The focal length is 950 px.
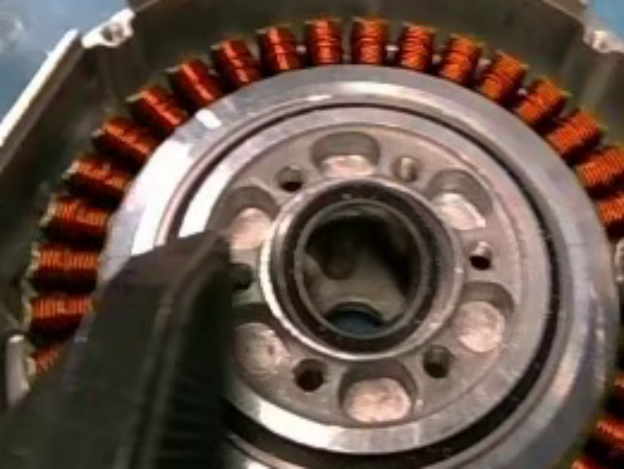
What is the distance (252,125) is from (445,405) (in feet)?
0.129

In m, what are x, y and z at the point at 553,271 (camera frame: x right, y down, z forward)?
(0.026, 0.004, 0.102)

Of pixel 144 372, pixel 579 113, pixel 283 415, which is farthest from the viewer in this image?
pixel 579 113

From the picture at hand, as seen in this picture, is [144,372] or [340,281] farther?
[340,281]

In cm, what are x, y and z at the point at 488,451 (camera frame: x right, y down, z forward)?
(1.8, 2.1, 9.5)

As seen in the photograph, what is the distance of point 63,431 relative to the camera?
0.067m

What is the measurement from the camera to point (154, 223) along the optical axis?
0.107 meters

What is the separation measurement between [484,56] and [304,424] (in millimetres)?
63

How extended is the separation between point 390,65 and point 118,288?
5.5 centimetres

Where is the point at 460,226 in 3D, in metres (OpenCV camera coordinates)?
(0.017, -0.001, 0.109)

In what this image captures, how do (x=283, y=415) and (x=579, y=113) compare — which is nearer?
(x=283, y=415)

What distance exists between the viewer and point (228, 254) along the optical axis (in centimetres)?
9.4

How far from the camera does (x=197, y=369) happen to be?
0.081 m

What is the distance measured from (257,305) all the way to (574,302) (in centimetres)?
3.3

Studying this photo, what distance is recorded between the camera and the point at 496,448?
0.095 m

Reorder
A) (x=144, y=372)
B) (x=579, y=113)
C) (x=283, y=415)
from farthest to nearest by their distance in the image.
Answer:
(x=579, y=113) → (x=283, y=415) → (x=144, y=372)

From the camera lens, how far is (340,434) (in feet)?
0.309

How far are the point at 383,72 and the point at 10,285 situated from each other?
0.172 ft

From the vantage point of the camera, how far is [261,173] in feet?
0.352

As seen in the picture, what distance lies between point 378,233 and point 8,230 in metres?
0.046

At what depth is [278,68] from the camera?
0.393 feet

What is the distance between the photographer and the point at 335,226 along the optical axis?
0.350 feet
